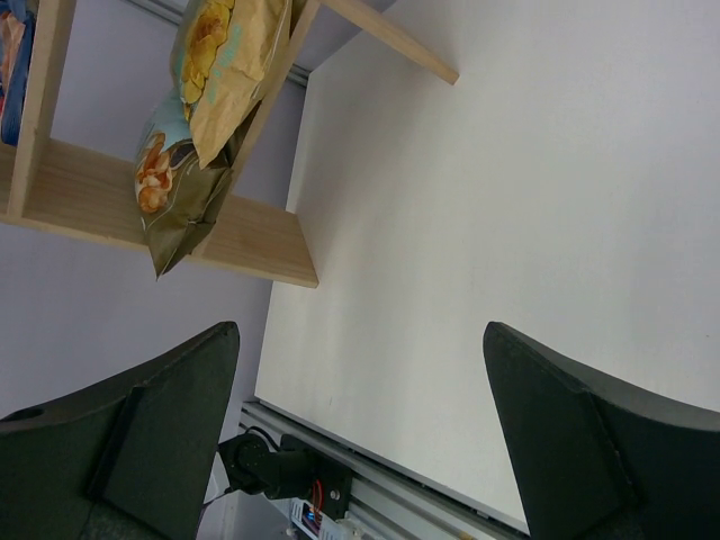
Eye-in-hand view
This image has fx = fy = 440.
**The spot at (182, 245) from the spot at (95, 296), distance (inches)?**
11.8 inches

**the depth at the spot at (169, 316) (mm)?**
819 millimeters

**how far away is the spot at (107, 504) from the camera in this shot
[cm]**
7.4 centimeters

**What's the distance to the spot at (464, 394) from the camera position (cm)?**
45.7 centimeters

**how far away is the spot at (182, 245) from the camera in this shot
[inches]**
22.4 inches

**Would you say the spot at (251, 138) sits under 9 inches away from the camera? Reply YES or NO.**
NO

